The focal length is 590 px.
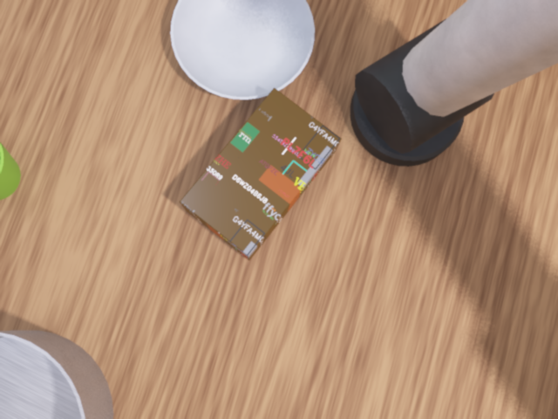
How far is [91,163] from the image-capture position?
2.286 ft

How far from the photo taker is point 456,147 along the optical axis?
716mm

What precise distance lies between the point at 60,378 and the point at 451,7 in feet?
2.114

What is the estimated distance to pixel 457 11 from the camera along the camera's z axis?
477 mm

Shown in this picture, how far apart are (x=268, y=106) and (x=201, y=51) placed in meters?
0.129

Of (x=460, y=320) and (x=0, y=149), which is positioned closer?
(x=0, y=149)

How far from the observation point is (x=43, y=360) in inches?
25.75

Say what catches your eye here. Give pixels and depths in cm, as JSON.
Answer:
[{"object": "bowl", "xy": [242, 44], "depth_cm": 72.4}, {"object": "box", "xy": [261, 174], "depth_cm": 64.1}]

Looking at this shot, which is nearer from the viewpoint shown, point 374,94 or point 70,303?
point 374,94

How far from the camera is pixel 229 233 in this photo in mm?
629

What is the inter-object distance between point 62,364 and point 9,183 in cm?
22.3

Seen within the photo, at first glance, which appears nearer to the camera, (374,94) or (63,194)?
(374,94)

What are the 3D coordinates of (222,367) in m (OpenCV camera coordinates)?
(-0.063, 0.178, 0.663)

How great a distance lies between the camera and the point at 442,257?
2.274 feet

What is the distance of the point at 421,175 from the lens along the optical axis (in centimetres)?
70.9

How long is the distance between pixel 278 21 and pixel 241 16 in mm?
46

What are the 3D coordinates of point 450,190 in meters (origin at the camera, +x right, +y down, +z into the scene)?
(0.205, -0.022, 0.707)

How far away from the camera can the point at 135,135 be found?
27.73 inches
